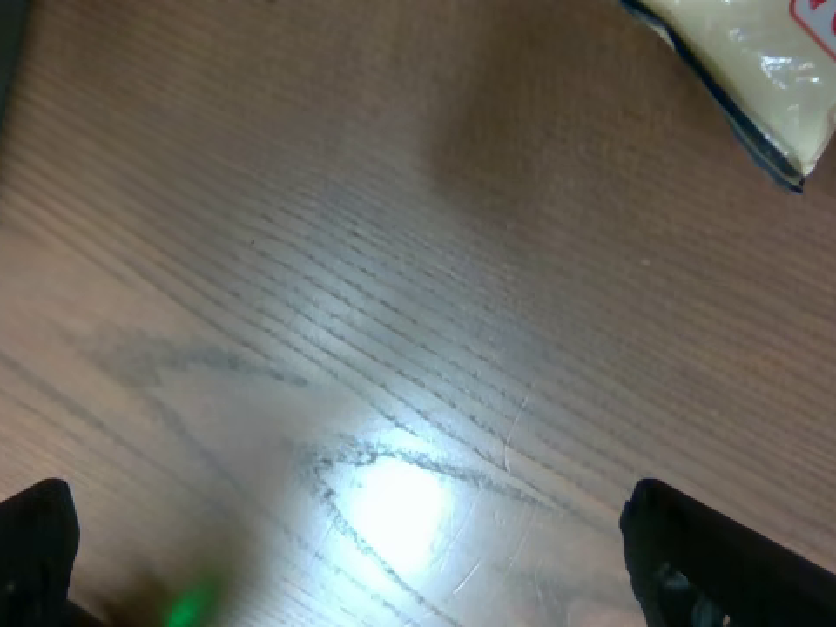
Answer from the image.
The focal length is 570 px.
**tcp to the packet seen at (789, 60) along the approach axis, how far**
The packet seen at (789, 60): 0.074m.

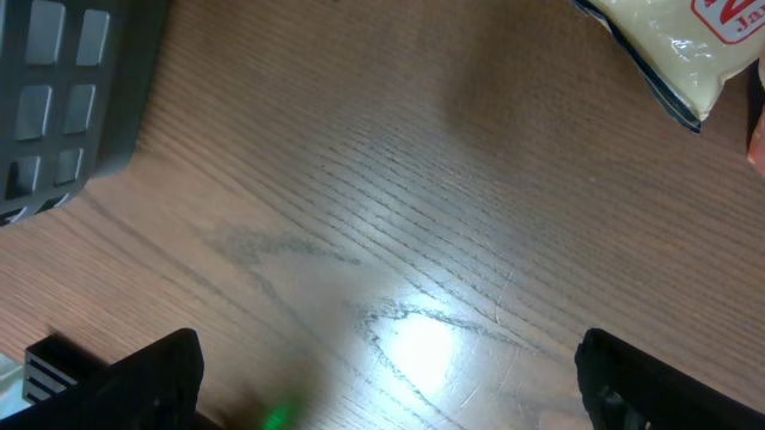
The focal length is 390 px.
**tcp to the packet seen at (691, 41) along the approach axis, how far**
The packet seen at (691, 41): 0.074m.

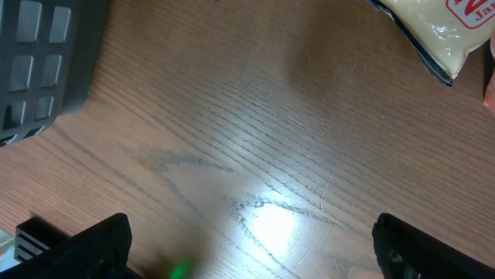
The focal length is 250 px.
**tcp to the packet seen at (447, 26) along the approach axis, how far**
The packet seen at (447, 26): 0.074m.

